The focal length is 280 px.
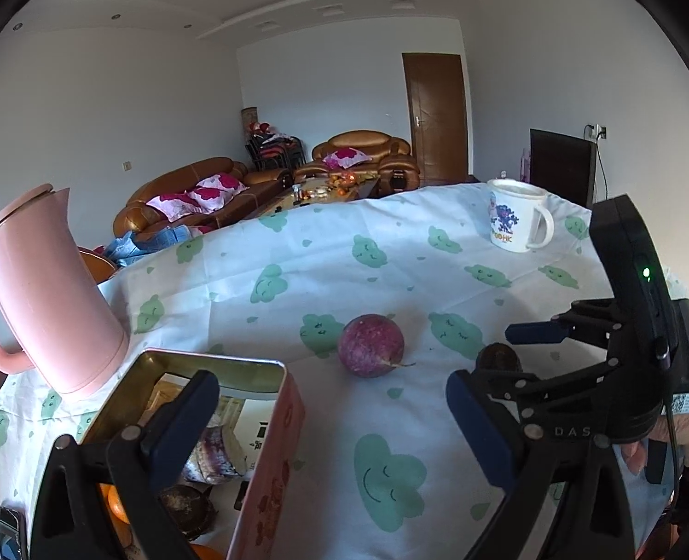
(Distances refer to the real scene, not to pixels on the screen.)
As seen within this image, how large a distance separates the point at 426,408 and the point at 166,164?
11.053 feet

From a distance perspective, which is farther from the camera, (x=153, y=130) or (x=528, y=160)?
(x=153, y=130)

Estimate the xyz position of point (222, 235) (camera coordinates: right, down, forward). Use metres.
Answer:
(-0.179, -0.067, 0.384)

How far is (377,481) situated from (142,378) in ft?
0.698

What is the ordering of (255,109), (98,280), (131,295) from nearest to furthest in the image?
(131,295), (98,280), (255,109)

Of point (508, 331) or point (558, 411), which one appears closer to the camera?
point (558, 411)

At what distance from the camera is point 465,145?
3.666 metres

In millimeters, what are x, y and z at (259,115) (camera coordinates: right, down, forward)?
(-1329, -2688, 3851)

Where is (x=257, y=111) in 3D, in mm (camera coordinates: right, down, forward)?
(-1360, -2753, 3824)

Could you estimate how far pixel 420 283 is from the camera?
330mm

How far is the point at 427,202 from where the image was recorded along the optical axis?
1.466 feet

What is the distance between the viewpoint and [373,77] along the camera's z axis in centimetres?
334.9

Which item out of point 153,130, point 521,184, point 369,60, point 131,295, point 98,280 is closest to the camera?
point 131,295

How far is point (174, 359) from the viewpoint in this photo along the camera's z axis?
0.201 meters

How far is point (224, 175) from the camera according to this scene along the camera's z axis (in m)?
2.843

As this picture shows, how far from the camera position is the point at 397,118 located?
3.627 m

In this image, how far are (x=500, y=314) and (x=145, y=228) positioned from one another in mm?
2492

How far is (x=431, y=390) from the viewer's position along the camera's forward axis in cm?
20.1

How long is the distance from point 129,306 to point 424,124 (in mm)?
4330

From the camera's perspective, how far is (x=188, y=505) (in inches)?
4.07

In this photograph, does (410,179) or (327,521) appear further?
(410,179)

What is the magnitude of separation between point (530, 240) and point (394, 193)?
2.891 meters

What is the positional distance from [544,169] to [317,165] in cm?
262.2
